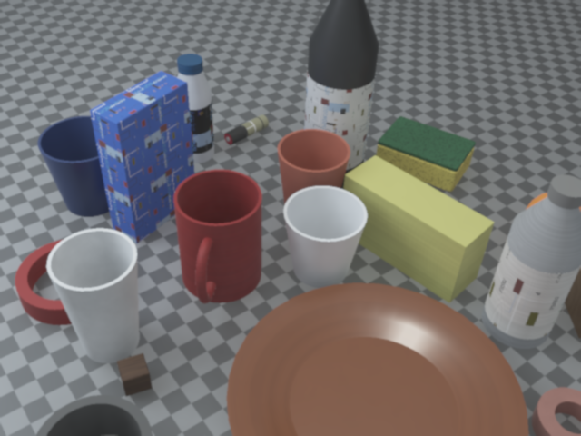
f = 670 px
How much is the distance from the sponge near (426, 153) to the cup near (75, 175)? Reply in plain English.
Straight-line distance, the sponge near (426, 153) to the cup near (75, 175): 416 mm.
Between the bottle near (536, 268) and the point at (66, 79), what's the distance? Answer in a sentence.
distance from the bottle near (536, 268) to the point at (66, 79) is roughly 737 mm
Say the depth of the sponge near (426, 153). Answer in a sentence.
In camera coordinates, the sponge near (426, 153) has a depth of 832 mm.
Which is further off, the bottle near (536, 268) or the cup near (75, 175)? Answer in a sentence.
Between the bottle near (536, 268) and the cup near (75, 175), the one lying at greater depth is the cup.
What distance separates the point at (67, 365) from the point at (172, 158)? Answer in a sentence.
The point at (67, 365) and the point at (172, 158) sit about 244 mm from each other.
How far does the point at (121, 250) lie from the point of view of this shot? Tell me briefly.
The depth of the point at (121, 250) is 606 mm.
